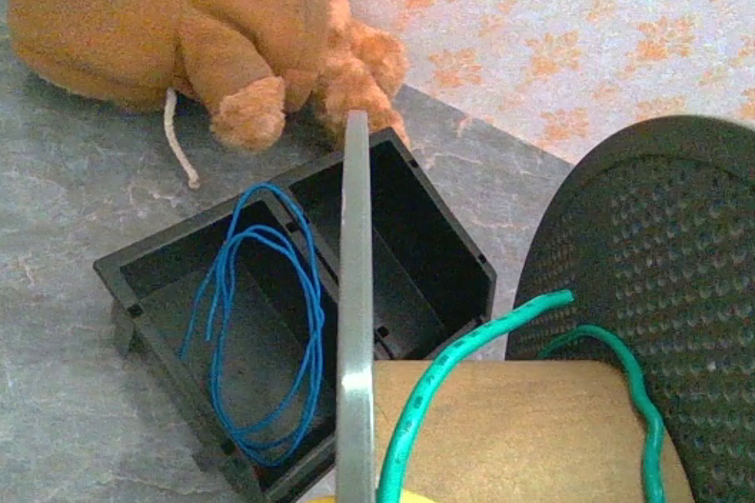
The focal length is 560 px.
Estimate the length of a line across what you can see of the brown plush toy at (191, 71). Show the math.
Actual size ~ 29.3 cm
Endpoints: (35, 71), (405, 71)
Apparent size = 405 - 35 = 370 px
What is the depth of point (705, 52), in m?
0.509
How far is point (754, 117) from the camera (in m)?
0.573
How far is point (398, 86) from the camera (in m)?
0.512
